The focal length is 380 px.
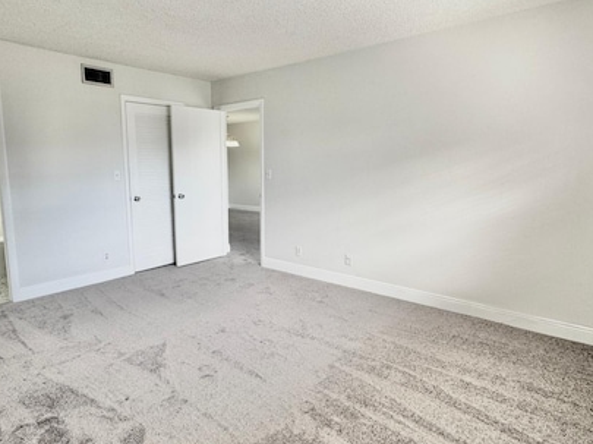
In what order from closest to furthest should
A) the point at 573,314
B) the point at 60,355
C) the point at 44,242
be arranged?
the point at 60,355
the point at 573,314
the point at 44,242

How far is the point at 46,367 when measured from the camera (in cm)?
236

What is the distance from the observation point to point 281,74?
4.48m

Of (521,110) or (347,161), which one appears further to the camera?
(347,161)

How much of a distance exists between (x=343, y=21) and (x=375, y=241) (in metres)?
2.06

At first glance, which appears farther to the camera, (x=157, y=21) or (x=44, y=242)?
(x=44, y=242)

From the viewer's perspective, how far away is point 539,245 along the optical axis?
3.15m

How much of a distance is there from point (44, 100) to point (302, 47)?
2.62 meters

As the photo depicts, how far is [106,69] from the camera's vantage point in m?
3.95

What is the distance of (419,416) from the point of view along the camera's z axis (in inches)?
82.7

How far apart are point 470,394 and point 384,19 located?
274cm

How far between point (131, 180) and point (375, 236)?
9.43 ft

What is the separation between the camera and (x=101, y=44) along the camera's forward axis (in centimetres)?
339

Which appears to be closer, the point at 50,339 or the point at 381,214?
the point at 50,339

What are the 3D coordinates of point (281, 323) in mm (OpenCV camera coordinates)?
(-149, 850, 3205)

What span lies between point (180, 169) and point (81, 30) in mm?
1980

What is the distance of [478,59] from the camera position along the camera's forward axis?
3.28m

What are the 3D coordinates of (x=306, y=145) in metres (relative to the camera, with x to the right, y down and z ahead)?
(0.08, -0.87, 4.36)

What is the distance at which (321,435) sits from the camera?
1901mm

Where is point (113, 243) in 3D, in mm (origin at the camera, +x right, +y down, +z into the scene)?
(-2176, 257, 4243)

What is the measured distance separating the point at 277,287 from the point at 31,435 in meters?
2.62

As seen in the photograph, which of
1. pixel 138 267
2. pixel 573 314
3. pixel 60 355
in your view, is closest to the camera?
pixel 60 355

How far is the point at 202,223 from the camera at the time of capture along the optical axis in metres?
5.10
